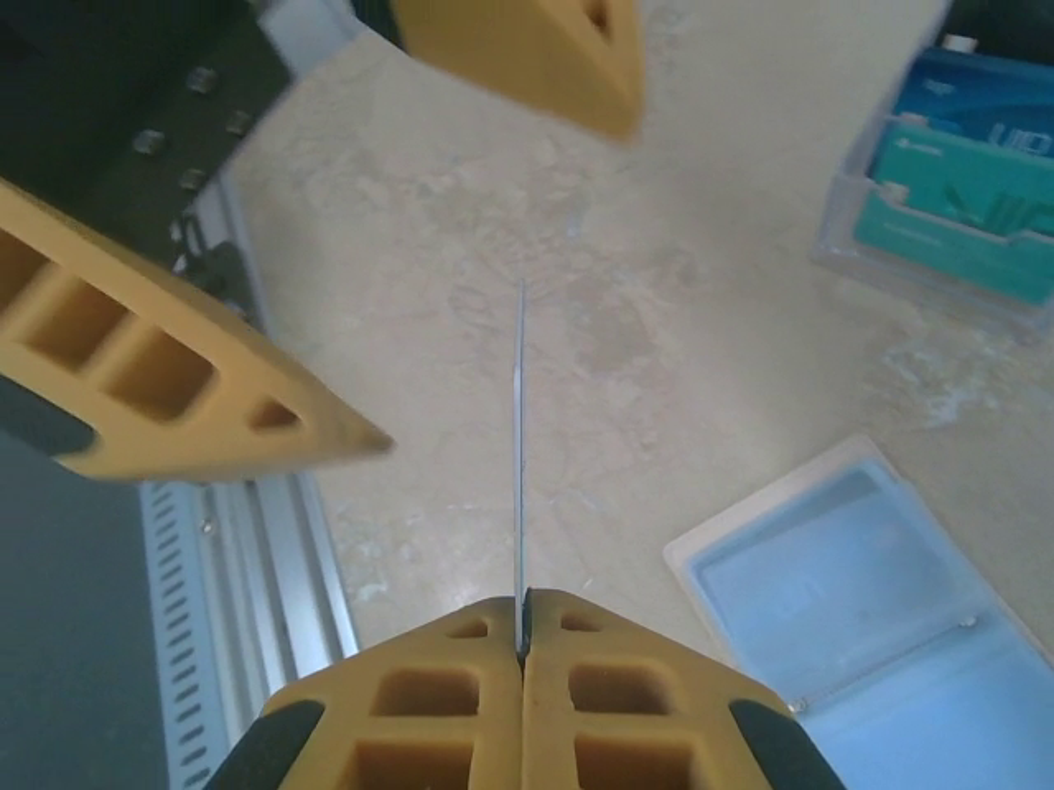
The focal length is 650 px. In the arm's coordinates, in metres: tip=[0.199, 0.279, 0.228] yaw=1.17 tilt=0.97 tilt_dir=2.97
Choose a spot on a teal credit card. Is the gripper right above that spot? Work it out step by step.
Teal credit card: at (960, 206)
Going straight down, the gripper lands at: (692, 683)
Gap right in the picture ≈ 0.141 m
Gap up in the picture ≈ 0.189 m
Picture right, in the arm's axes = (cos(yaw), sin(yaw)) = (cos(1.17), sin(1.17)) = (0.390, 0.921)
Picture up, in the arm's axes = (-sin(yaw), cos(yaw)) = (-0.921, 0.390)
Move = gap right × picture right + gap up × picture up = 0.141 × (0.390, 0.921) + 0.189 × (-0.921, 0.390) = (-0.119, 0.204) m
Goal = tip + move = (0.199, 0.279) + (-0.119, 0.204) = (0.080, 0.483) m
Distance to move = √((-0.119)² + 0.204²) = 0.236 m
Lined up (within 0.02 m)? 0.236 ≥ 0.02, so no
